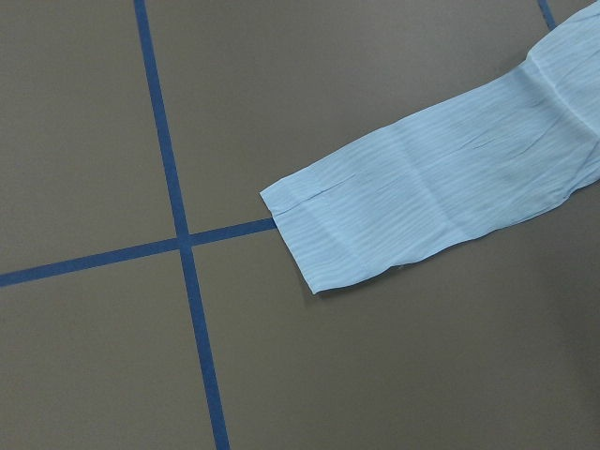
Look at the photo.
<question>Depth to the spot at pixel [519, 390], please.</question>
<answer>356 mm</answer>
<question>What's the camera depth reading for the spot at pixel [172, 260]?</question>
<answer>356 mm</answer>
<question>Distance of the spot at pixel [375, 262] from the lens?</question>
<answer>366 mm</answer>
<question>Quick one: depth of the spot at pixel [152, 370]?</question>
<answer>335 mm</answer>
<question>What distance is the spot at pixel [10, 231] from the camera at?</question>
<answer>349 mm</answer>
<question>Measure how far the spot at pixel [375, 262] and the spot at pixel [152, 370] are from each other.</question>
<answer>197 mm</answer>
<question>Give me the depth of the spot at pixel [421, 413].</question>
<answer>345 mm</answer>
